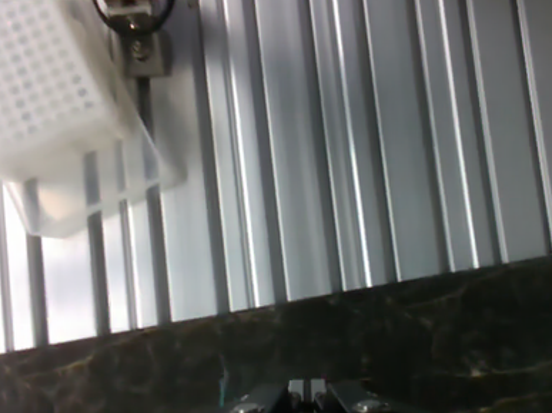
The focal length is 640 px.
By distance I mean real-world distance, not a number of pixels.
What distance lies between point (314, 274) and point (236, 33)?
0.589 feet

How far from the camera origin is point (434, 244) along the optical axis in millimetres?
449

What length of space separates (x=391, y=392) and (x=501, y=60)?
0.827 feet

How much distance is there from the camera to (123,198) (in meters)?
0.446

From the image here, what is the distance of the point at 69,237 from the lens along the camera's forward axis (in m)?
0.442

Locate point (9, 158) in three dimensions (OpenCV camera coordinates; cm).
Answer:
(-15.6, -2.8, 39.2)

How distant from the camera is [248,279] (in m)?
0.442

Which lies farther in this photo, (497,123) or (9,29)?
(497,123)

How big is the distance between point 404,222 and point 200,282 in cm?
14.8

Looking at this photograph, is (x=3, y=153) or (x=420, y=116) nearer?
(x=3, y=153)

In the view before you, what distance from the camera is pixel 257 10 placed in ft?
1.526

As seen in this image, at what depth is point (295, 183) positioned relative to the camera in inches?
17.78

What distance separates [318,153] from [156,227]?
0.405 feet

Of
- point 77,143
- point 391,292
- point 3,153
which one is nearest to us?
point 3,153

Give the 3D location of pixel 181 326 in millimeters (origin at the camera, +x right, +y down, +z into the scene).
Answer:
(-63, 81, 436)

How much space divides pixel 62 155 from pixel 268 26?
6.61 inches

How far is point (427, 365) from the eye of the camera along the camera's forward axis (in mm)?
437

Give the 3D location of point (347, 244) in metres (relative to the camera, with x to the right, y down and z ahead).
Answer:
(0.050, 0.026, 0.447)

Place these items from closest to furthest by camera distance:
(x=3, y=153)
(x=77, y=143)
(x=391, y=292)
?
(x=3, y=153), (x=77, y=143), (x=391, y=292)

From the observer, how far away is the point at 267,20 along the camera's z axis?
0.464m

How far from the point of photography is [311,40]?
464mm

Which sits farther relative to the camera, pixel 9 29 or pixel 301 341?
pixel 301 341

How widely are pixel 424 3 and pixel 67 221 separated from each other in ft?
0.969
